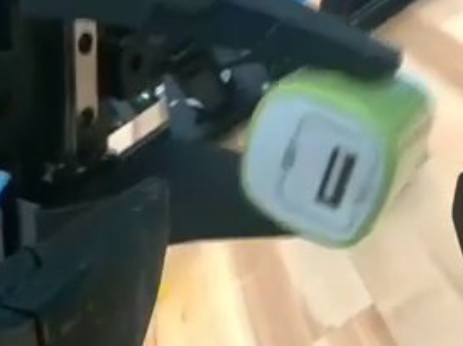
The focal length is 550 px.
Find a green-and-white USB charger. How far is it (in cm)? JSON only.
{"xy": [335, 152], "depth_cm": 9.8}
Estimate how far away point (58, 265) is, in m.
0.07
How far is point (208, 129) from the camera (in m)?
0.57
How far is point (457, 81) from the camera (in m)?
0.44
